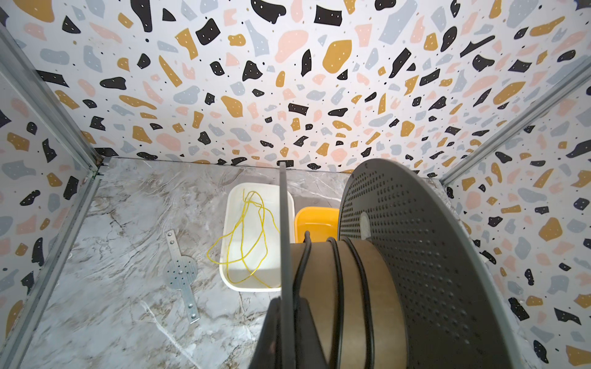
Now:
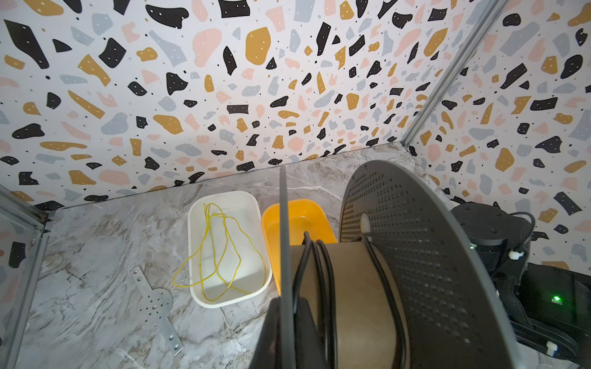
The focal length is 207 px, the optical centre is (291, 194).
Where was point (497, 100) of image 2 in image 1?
[558, 167]
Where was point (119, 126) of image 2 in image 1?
[190, 98]
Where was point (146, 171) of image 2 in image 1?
[198, 143]
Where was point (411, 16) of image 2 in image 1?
[493, 61]
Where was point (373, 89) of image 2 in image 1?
[430, 123]
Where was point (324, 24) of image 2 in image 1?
[406, 50]
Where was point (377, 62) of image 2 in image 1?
[443, 97]
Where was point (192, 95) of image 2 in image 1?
[262, 86]
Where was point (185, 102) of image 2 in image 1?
[253, 91]
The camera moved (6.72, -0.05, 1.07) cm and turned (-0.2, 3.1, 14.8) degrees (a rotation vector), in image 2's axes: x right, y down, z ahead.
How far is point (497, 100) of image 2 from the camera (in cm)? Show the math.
In image 1: (558, 167)
Lens distortion: small, but non-square pixels can throw off triangulation
Depth ~ 59.1 cm
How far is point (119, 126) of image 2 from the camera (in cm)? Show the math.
In image 1: (190, 98)
Lens distortion: small, but non-square pixels can throw off triangulation
Depth ~ 44.0 cm
